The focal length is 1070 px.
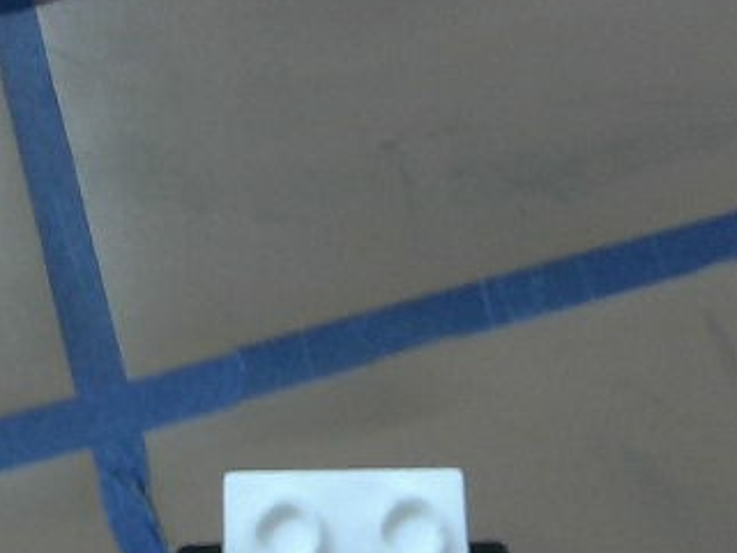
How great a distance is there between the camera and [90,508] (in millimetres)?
195

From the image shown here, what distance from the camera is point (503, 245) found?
0.219 meters

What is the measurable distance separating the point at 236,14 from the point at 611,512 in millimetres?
124

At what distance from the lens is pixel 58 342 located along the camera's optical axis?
201 millimetres

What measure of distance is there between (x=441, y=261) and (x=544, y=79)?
0.046 m

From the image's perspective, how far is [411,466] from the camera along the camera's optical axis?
0.675ft

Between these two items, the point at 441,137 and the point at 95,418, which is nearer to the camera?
the point at 95,418

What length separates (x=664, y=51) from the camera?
9.22 inches

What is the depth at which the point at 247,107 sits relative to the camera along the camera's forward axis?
0.712 feet

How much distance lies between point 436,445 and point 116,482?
61mm

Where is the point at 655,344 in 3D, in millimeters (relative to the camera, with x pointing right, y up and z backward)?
(56, -13, -219)

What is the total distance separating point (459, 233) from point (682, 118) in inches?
2.17

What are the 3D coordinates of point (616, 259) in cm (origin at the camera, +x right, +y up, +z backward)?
(4.9, 0.4, -22.2)

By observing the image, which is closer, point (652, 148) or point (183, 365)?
point (183, 365)

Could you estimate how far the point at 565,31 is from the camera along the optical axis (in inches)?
9.13

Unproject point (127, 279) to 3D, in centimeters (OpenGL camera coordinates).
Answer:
(-4.7, -0.1, -20.5)

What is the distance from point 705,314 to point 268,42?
104mm

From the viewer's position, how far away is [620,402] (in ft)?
0.705

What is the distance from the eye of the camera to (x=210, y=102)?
0.709 ft

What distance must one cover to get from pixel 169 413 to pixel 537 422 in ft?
0.231
